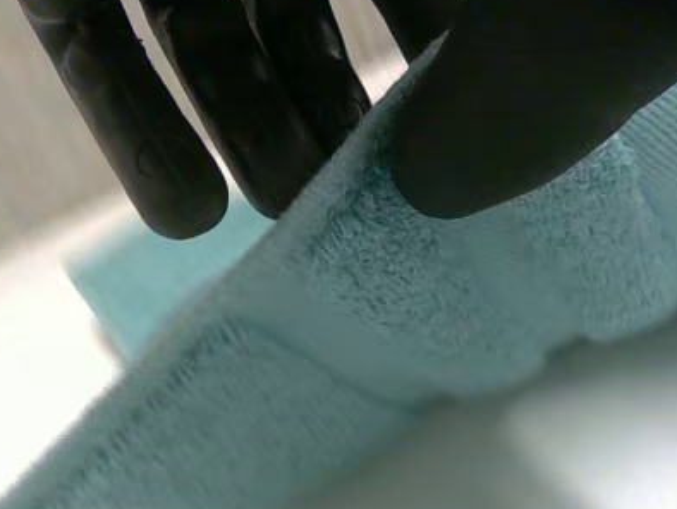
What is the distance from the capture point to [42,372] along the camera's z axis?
421mm

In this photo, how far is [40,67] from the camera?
60.0cm

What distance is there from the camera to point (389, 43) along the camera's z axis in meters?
0.687

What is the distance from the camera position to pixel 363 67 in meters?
0.688
